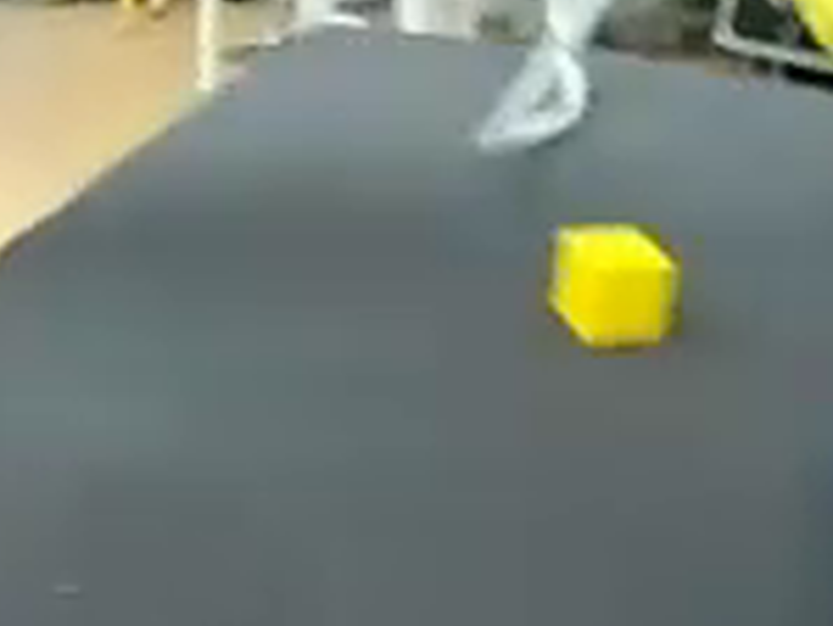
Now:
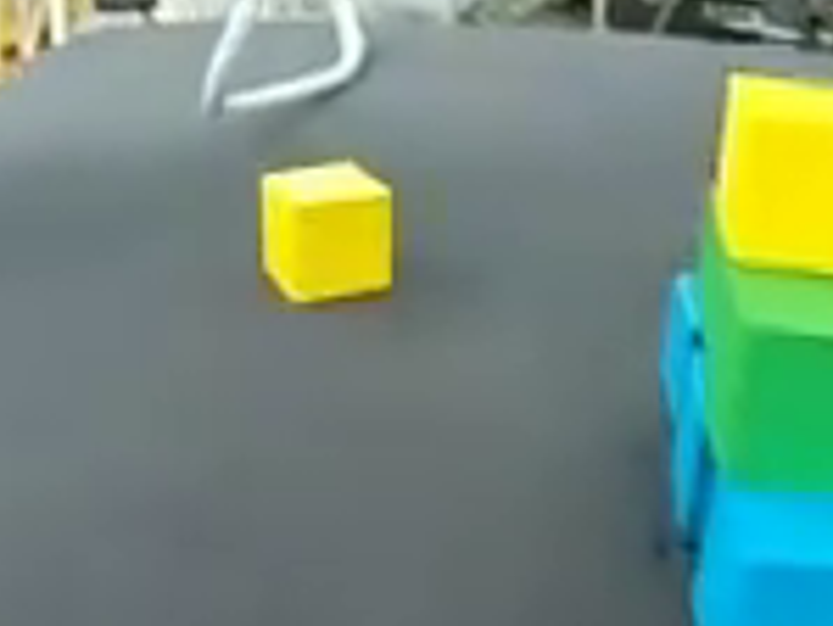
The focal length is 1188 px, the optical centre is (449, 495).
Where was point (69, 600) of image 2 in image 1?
[478, 571]
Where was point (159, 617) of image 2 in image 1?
[548, 589]
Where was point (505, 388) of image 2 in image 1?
[762, 432]
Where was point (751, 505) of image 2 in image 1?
out of view
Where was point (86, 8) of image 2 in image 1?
out of view
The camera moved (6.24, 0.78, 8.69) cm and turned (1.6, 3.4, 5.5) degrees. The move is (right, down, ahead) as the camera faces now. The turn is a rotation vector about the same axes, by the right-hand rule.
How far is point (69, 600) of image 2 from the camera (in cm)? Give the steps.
In image 1: (478, 571)
Lens distortion: too large to triangulate
Estimated depth ~ 21.3 cm
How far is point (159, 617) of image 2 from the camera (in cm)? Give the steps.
In image 1: (548, 589)
Lens distortion: small
Corrected for the turn = (548, 589) rotated by (-1.6, -3.4, -5.5) degrees = (488, 616)
Shift in x = 488 - 159 = 329 px
Pixels from centre = 488 - 449 = 39 px
Depth = (focal length * move right - pixels from centre * move ahead) / shift = (1188 * 6.24 - 39 * 8.69) / 329 = (7413.12 - 338.91) / 329 = 7074.21 / 329 = 21.5 cm
